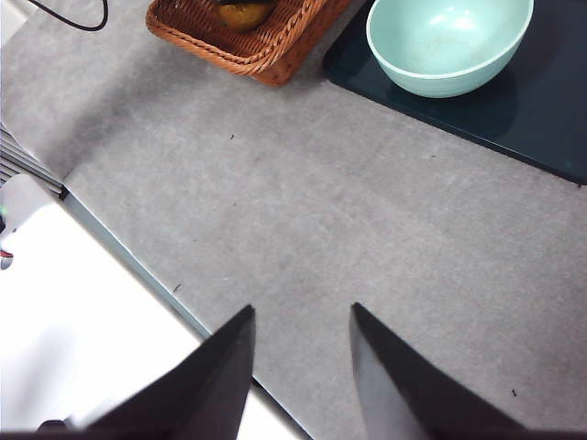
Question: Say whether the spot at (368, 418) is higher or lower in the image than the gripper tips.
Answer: Lower.

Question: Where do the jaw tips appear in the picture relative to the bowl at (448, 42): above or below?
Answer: Below.

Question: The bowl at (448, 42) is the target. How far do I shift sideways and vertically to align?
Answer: 13.3 centimeters right, 8.5 centimeters up.

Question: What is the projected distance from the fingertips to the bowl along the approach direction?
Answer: 30.1 centimeters.

